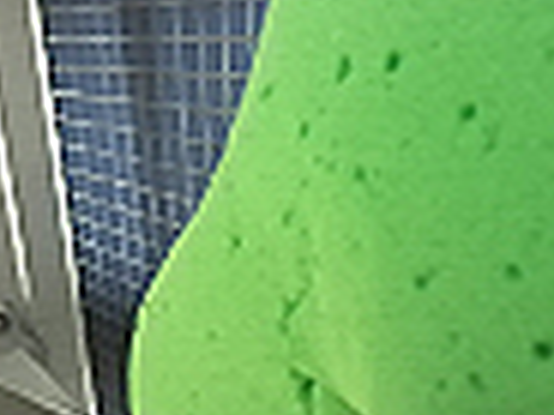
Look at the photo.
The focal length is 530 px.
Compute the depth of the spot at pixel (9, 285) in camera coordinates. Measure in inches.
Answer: About 43.2 in.
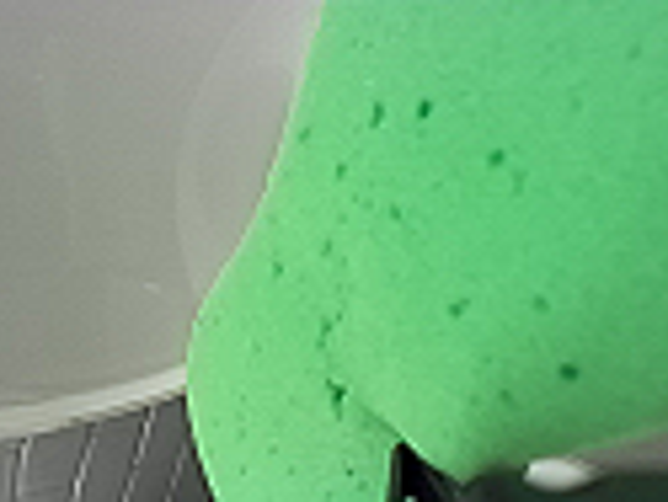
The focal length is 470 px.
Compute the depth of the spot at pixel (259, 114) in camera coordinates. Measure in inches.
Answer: About 12.8 in.
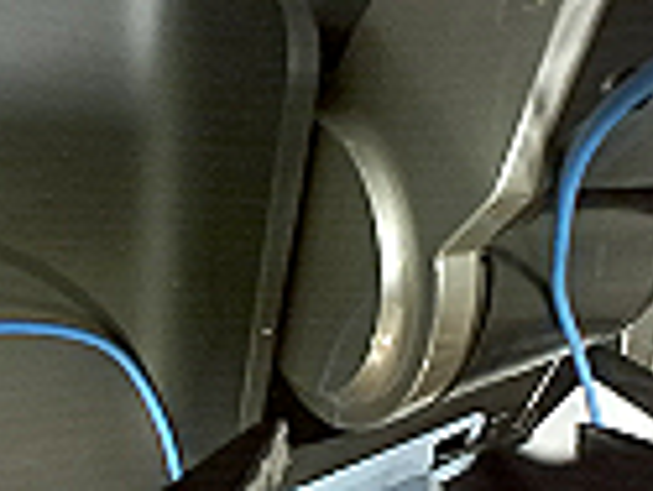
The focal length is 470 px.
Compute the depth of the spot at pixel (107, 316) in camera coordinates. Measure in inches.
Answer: About 6.8 in.
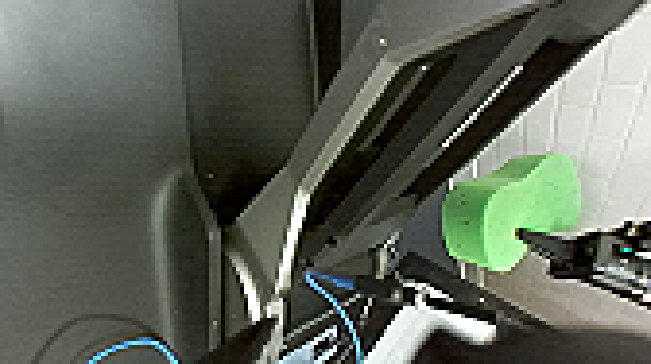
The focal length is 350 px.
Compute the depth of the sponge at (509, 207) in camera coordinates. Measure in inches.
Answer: About 18.6 in.
